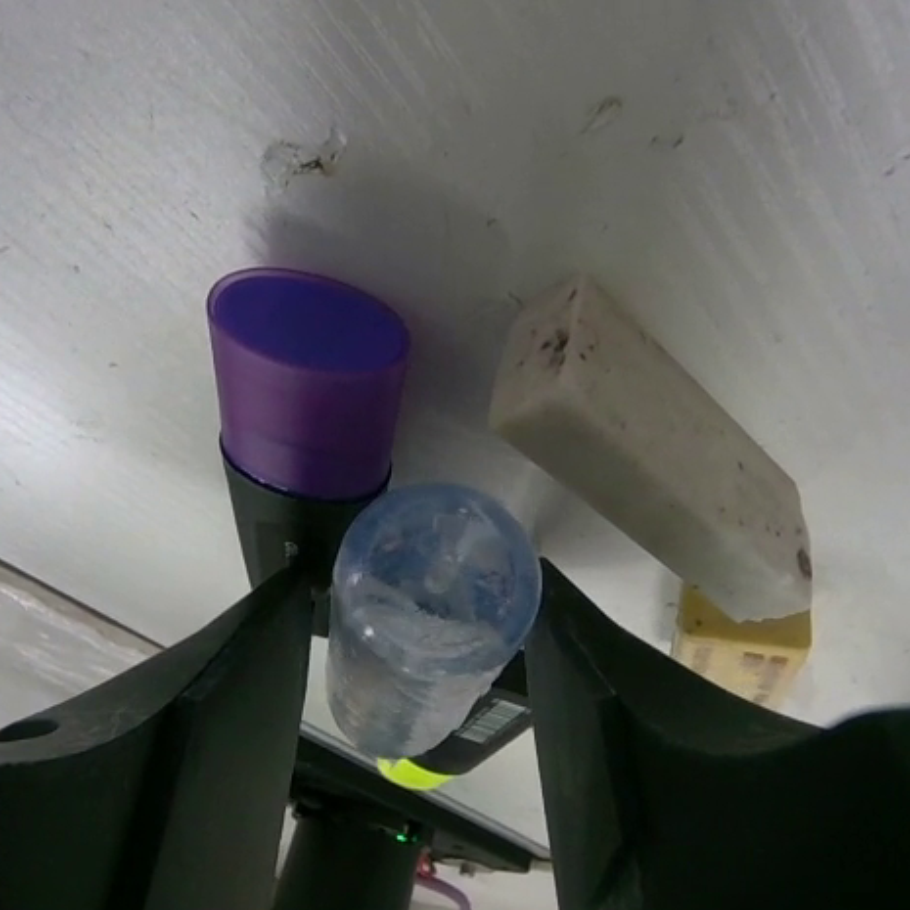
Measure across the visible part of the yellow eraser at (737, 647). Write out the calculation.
Actual size: about 2.2 cm
Edge pixels: (677, 635), (803, 662)
Size in pixels = sqrt((803 - 677)^2 + (662 - 635)^2) = 129 px
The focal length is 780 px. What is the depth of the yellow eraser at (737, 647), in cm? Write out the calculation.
Depth = focal length * actual size / size in pixels = 780 * 2.2 / 129 = 13.3 cm
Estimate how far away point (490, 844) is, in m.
0.407
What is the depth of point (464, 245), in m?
0.093
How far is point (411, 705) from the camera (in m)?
0.136
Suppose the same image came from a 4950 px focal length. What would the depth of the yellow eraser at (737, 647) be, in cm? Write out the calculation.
Depth = focal length * actual size / size in pixels = 4950 * 2.2 / 129 = 84.4 cm
